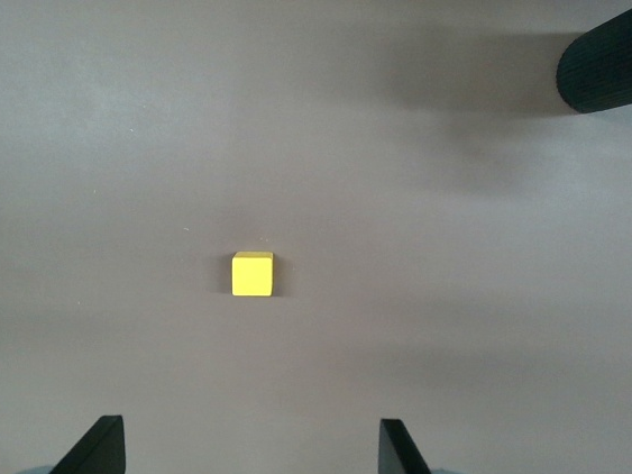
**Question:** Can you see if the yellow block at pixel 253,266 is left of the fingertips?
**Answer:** Yes.

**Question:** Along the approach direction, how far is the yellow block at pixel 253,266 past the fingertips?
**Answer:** Roughly 0.385 meters ahead of the tips.

